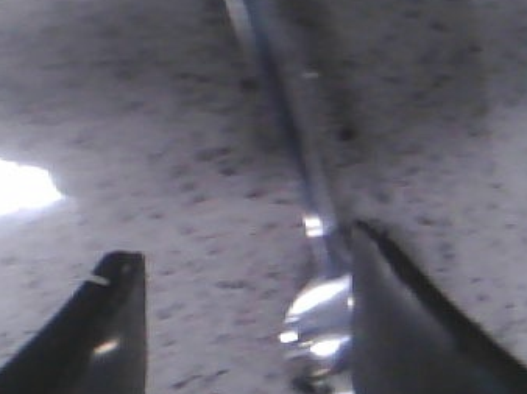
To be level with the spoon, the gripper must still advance 2.4 inches.
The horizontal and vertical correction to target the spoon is 0.6 inches to the right and 2.1 inches down.
